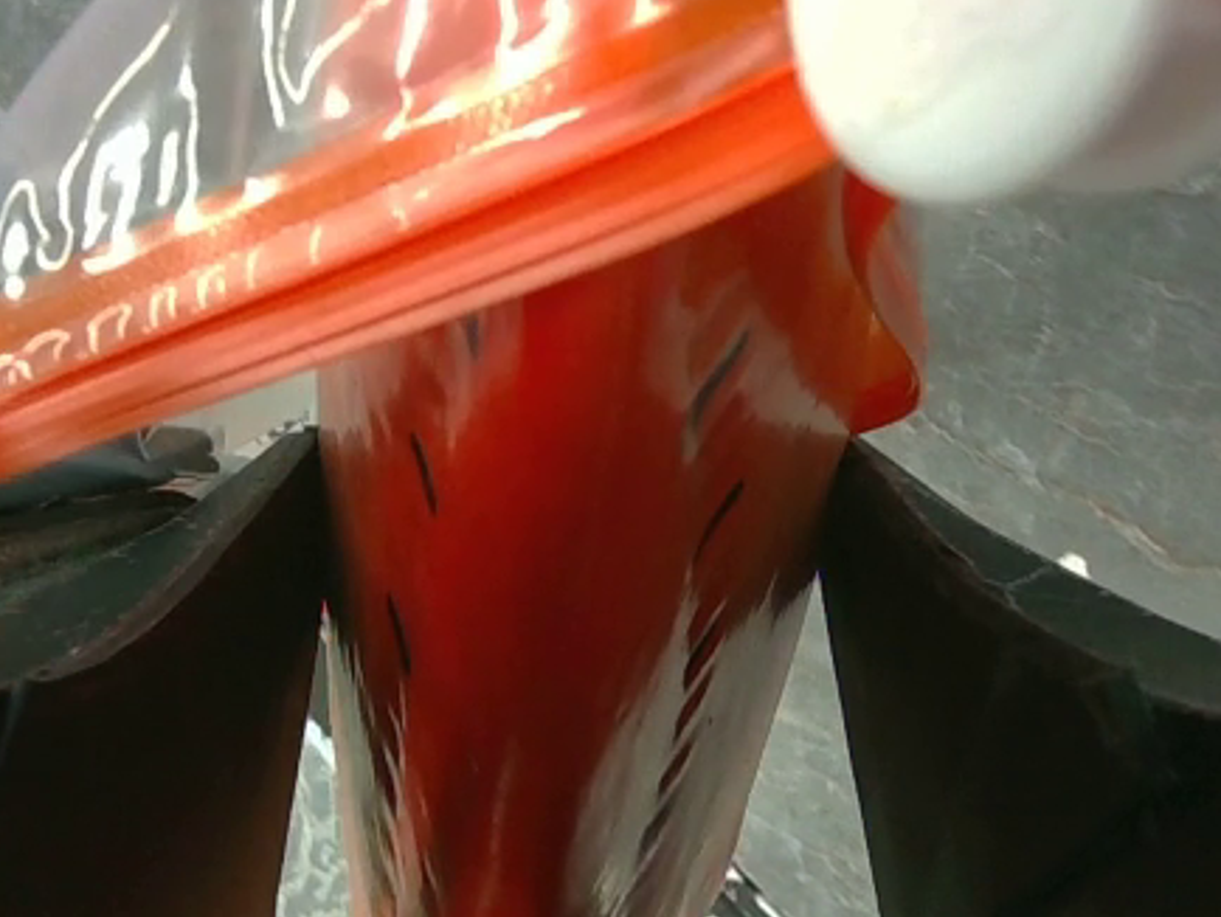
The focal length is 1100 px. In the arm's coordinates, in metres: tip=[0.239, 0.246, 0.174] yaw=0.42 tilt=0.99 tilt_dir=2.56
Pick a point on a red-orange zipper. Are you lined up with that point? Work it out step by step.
Red-orange zipper: pixel (341, 279)
Where the gripper would land if lowered straight down: (988, 336)
Gap right in the picture ≈ 0.027 m (as if seen from straight overhead; perspective puts the point's pixel left of the landing spot)
Gap up in the picture ≈ 0.027 m
Picture right, in the arm's axes = (cos(yaw), sin(yaw)) = (cos(0.42), sin(0.42)) = (0.913, 0.408)
Picture up, in the arm's axes = (-sin(yaw), cos(yaw)) = (-0.408, 0.913)
Move = gap right × picture right + gap up × picture up = 0.027 × (0.913, 0.408) + 0.027 × (-0.408, 0.913) = (0.014, 0.036) m
Goal = tip + move = (0.239, 0.246) + (0.014, 0.036) = (0.253, 0.282) m
Distance to move = √(0.014² + 0.036²) = 0.039 m
Lined up (within 0.02 m)? 0.039 ≥ 0.02, so no
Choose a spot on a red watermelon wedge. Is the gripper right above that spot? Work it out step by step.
Red watermelon wedge: pixel (566, 774)
Where the gripper would land if lowered straight down: (988, 336)
Gap right in the picture ≈ 0.031 m (as if seen from straight overhead; perspective puts the point's pixel left of the landing spot)
Gap up in the picture ≈ -0.019 m
Picture right, in the arm's axes = (cos(yaw), sin(yaw)) = (cos(0.42), sin(0.42)) = (0.913, 0.408)
Picture up, in the arm's axes = (-sin(yaw), cos(yaw)) = (-0.408, 0.913)
Move = gap right × picture right + gap up × picture up = 0.031 × (0.913, 0.408) + (-0.019) × (-0.408, 0.913) = (0.036, -0.005) m
Goal = tip + move = (0.239, 0.246) + (0.036, -0.005) = (0.275, 0.241) m
Distance to move = √(0.036² + (-0.005)²) = 0.036 m
Lined up (within 0.02 m)? 0.036 ≥ 0.02, so no
